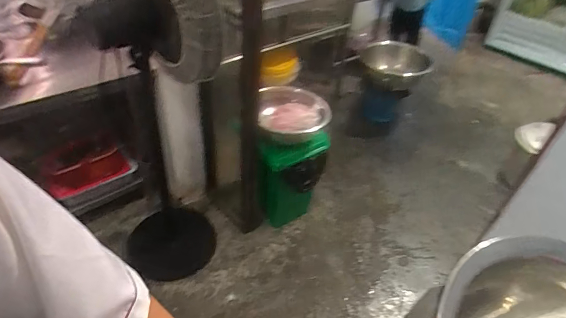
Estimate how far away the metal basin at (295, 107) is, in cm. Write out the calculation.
Edge pixels: (258, 112), (331, 112)
Real span ≈ 30.1 cm
Apparent span = 331 - 258 = 73 px
Focal length ≈ 370 px
Distance from the camera = focal length × real span / apparent span = 370 × 30.1 / 73 = 152.6 cm
